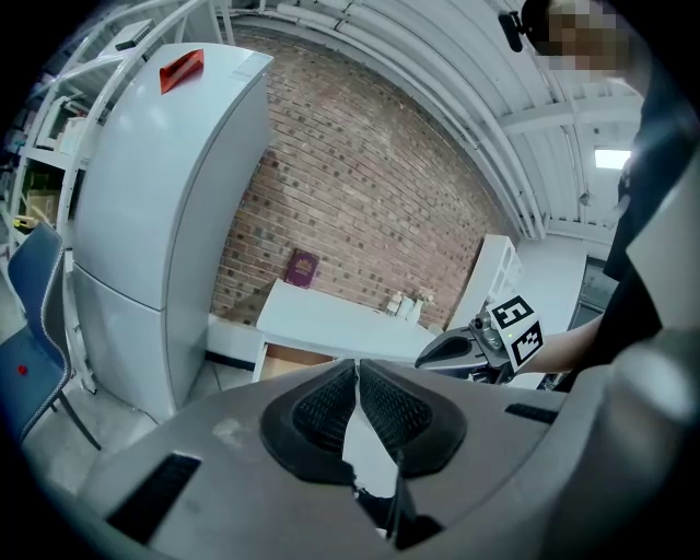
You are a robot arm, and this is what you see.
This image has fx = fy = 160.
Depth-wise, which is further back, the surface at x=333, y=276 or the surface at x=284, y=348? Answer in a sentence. I'd go with the surface at x=333, y=276.
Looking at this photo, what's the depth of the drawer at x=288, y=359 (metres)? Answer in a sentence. It's roughly 0.641 m from the lens.
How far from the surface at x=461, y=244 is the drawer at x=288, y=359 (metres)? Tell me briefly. ~1.772 m
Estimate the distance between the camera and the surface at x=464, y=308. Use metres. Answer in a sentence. It's 1.578 m away.
